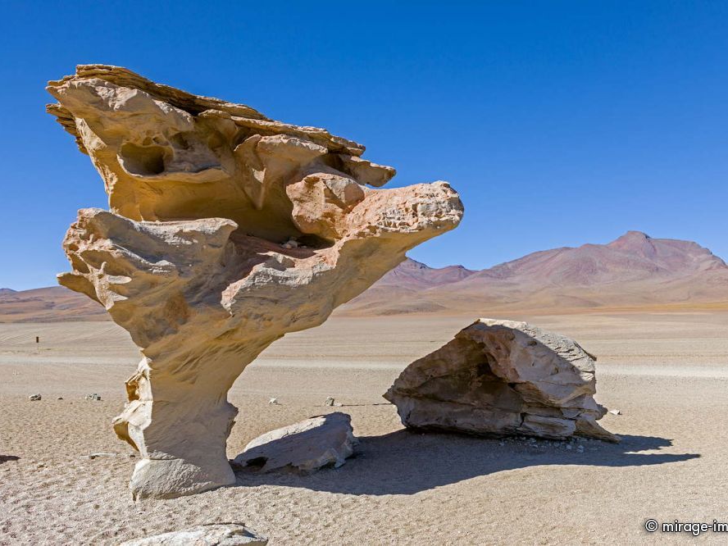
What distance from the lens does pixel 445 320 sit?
234 ft

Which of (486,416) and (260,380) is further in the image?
(260,380)

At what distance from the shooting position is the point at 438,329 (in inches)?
2115

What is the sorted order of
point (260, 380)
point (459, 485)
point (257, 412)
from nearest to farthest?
point (459, 485), point (257, 412), point (260, 380)

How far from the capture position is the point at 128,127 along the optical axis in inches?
361

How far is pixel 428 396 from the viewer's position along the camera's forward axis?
12.7 meters

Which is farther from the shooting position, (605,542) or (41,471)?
(41,471)

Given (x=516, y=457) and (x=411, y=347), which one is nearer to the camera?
(x=516, y=457)

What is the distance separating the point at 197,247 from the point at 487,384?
6.88m

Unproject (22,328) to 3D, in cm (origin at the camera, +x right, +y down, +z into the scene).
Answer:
(-4288, 695, 7297)

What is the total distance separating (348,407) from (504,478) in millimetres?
8328

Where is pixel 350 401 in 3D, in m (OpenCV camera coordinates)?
(-0.43, 4.14, 18.40)

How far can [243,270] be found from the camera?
9.40 metres

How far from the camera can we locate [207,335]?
878 cm

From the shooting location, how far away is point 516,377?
11.2 meters

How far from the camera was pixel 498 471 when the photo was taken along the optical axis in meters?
9.82

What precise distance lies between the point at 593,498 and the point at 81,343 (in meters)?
47.5

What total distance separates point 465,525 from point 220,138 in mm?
7661

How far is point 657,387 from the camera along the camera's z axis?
18990 millimetres

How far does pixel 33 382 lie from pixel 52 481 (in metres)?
16.8

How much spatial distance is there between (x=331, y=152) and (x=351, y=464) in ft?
19.4

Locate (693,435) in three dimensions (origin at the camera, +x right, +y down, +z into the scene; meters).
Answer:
(7.19, 3.55, 12.19)

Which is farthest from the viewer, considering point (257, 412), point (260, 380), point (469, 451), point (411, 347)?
point (411, 347)
